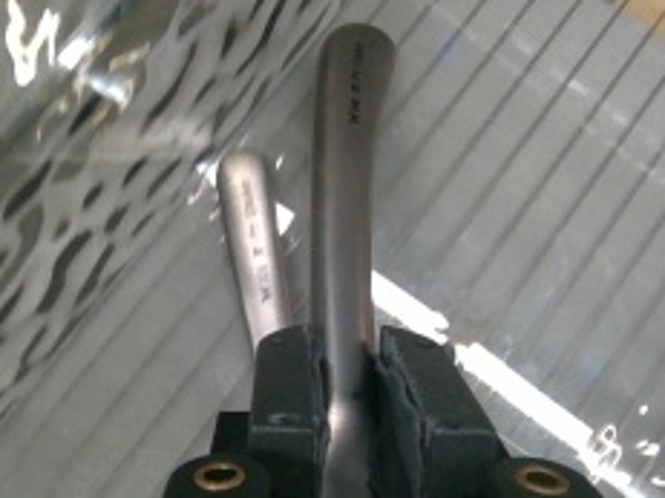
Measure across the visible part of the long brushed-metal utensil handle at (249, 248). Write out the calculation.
Real span ≈ 1.2 cm
Endpoints: (231, 252), (279, 244)
Span in pixels = √((279 − 231)² + (252 − 244)²) = 49 px
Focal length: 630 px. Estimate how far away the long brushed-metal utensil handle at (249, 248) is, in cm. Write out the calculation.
Depth = focal length × real span ÷ span in pixels = 630 × 1.2 ÷ 49 = 15.4 cm
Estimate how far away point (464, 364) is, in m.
0.15
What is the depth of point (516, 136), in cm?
16.2
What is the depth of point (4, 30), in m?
0.09
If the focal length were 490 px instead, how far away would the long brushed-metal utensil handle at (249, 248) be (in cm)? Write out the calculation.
Depth = focal length × real span ÷ span in pixels = 490 × 1.2 ÷ 49 = 12.0 cm
